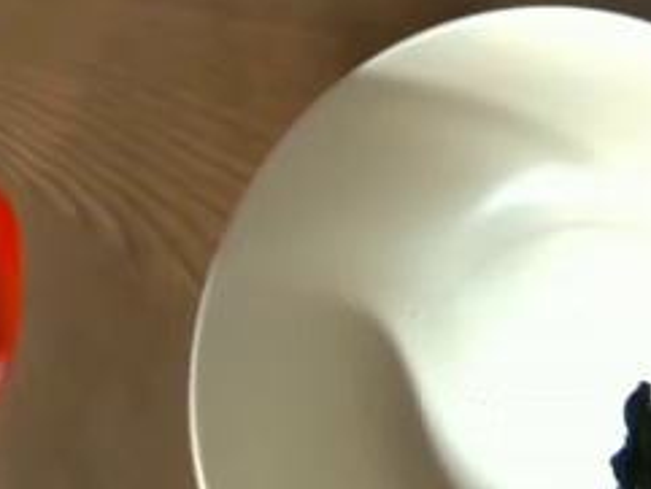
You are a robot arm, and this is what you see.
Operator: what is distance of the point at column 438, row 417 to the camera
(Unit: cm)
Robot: 28.7 cm.
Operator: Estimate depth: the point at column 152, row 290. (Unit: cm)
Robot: I'd estimate 44.9 cm.
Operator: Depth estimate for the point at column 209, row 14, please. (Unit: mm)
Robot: The depth is 486 mm.
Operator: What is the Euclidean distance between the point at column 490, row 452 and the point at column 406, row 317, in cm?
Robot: They're about 4.8 cm apart.
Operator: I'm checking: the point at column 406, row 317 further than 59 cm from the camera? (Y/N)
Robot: N.
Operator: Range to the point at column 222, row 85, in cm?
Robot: About 46.1 cm from the camera.
